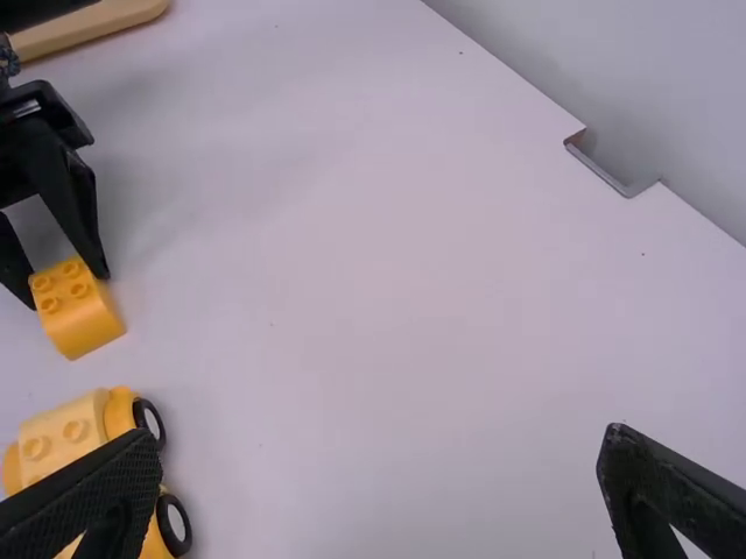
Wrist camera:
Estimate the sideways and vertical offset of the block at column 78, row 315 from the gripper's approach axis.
To center the block at column 78, row 315 on the tool axis, the gripper moves 16.1 cm to the left and 4.9 cm down.

